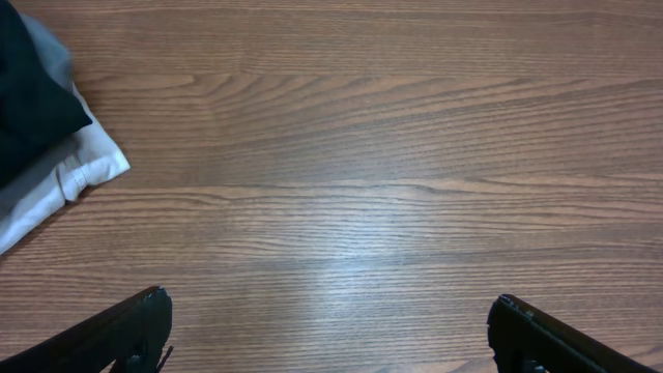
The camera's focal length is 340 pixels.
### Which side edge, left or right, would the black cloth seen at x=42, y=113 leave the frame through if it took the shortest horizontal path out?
left

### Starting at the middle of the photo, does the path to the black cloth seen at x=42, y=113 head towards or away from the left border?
towards

